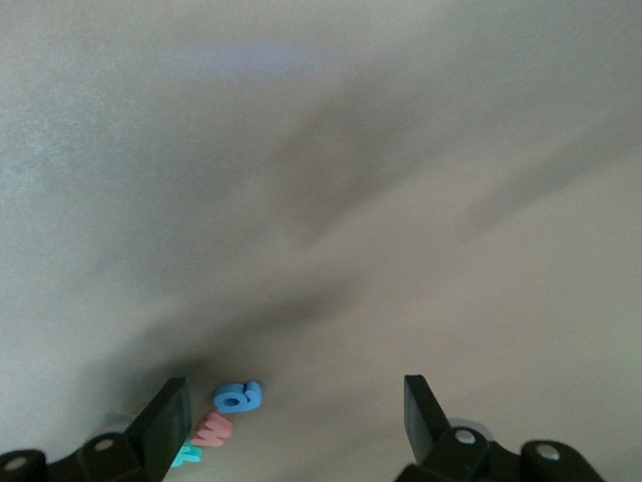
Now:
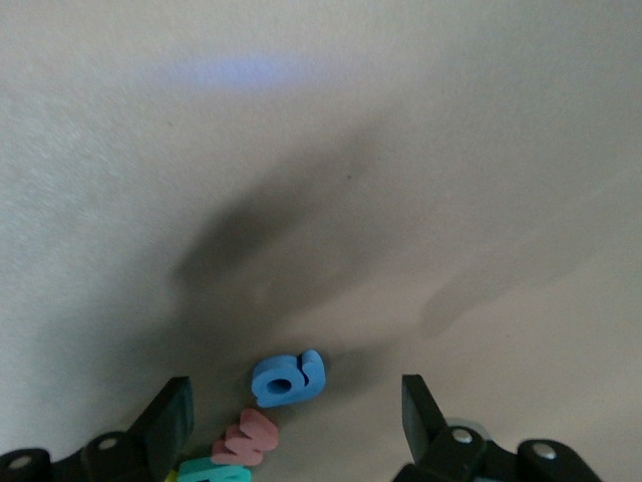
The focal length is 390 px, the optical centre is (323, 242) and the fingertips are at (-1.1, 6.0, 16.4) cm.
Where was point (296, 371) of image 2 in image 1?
[242, 394]
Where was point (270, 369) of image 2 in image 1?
[226, 391]
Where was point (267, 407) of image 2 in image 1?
[223, 413]
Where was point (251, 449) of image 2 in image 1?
[214, 436]
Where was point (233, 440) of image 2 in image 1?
[202, 431]
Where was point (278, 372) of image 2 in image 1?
[231, 394]
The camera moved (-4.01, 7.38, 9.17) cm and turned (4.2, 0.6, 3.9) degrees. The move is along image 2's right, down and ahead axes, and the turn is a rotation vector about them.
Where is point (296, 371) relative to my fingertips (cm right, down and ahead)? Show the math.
Same point in image 1: (242, 394)
Lens distortion: small
Without the rotation = (242, 394) rotated by (-4.2, -0.6, -3.9) degrees = (247, 434)
Disparity in y = 434 - 371 = 63 px
Pixels from centre = 434 - 242 = 192 px
Depth = (focal length × move down - pixels from centre × move ahead) / disparity = (390 × 7.38 - 192 × 9.17) / 63 = (2878.2 - 1760.64) / 63 = 1117.56 / 63 = 17.7 cm
Right of the camera = (x - centre x) × depth / focal length = (296 - 323) × 17.7 / 390 = -1.2 cm
Down from the camera = (y - centre y) × depth / focal length = (371 - 242) × 17.7 / 390 = 5.9 cm
Offset = (right, down, depth) - fingertips = (-1.2, 5.9, 17.7) - (-1.1, 6.0, 16.4) = (-0.1, -0.1, 1.3) cm
Would the fingertips close on that exact spot? maybe
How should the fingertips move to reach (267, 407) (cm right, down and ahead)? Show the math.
Same point in image 1: (223, 413)
Lens distortion: small
Without the rotation = (223, 413) rotated by (-4.2, -0.6, -3.9) degrees = (228, 456)
Disparity in y = 456 - 407 = 49 px
Pixels from centre = 456 - 242 = 214 px
Depth = (focal length × move down - pixels from centre × move ahead) / disparity = (390 × 7.38 - 214 × 9.17) / 49 = (2878.2 - 1962.38) / 49 = 915.82 / 49 = 18.7 cm
Right of the camera = (x - centre x) × depth / focal length = (267 - 323) × 18.7 / 390 = -2.7 cm
Down from the camera = (y - centre y) × depth / focal length = (407 - 242) × 18.7 / 390 = 7.9 cm
Offset = (right, down, depth) - fingertips = (-2.7, 7.9, 18.7) - (-1.1, 6.0, 16.4) = (-1.6, 1.9, 2.3) cm
Would the fingertips close on that exact spot? no
